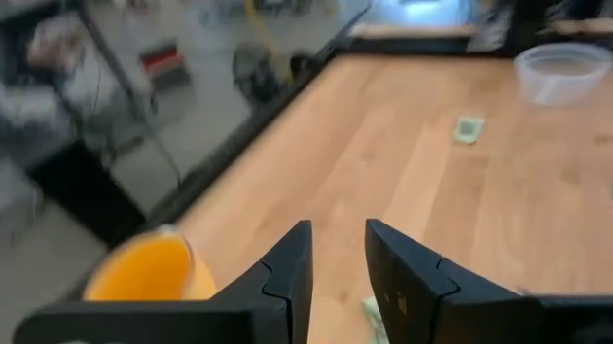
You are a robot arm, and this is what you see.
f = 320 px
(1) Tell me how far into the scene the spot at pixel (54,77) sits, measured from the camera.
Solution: 2.66 metres
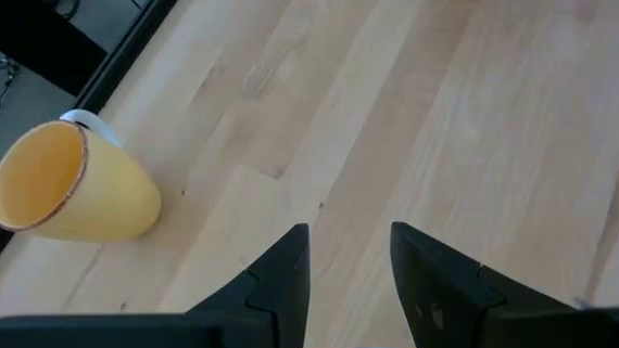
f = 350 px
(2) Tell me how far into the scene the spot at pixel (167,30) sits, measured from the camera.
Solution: 0.43 metres
